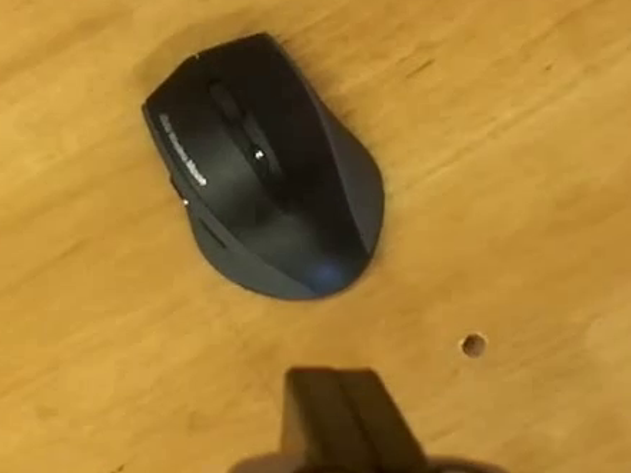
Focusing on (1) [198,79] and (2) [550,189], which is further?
(2) [550,189]

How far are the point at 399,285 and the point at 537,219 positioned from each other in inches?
2.29

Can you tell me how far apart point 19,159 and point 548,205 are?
0.205m

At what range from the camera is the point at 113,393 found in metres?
0.410

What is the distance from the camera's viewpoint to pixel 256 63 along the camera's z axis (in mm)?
377

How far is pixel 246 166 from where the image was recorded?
372 mm

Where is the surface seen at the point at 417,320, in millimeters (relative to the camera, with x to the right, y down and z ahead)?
(39, 34, 429)

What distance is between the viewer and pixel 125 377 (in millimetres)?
410

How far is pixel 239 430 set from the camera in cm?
42.3

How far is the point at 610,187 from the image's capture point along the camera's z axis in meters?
0.433

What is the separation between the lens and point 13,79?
0.380m

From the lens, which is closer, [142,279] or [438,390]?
[142,279]

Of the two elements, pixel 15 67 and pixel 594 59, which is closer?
pixel 15 67

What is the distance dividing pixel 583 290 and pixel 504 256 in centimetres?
3.6

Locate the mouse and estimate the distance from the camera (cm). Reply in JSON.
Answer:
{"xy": [268, 177], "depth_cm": 37.4}

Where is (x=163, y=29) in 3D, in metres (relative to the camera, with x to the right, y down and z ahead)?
(-0.056, -0.076, 0.388)

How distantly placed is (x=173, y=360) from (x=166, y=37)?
12.4 cm

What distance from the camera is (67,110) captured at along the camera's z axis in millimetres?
386
